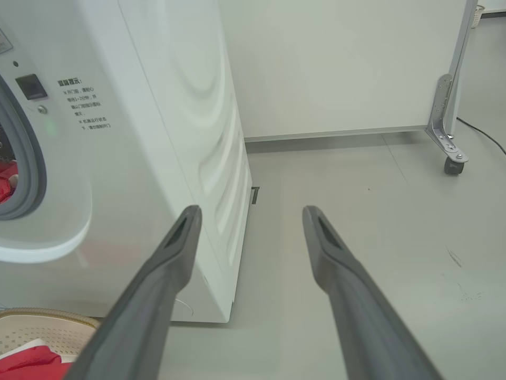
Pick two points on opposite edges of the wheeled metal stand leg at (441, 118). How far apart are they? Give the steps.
True span: about 23.6 cm
Edges: (436, 88), (452, 174)
Span in pixels = sqrt((452 - 436)^2 + (174 - 88)^2) = 87 px
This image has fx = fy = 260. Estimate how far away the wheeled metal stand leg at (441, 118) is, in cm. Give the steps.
Depth = focal length * true span / span in pixels = 260 * 23.6 / 87 = 70.5 cm
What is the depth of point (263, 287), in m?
0.512
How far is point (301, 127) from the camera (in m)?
0.810
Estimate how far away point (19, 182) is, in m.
0.292
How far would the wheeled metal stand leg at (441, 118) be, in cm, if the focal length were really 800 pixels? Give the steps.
Depth = focal length * true span / span in pixels = 800 * 23.6 / 87 = 217.0 cm
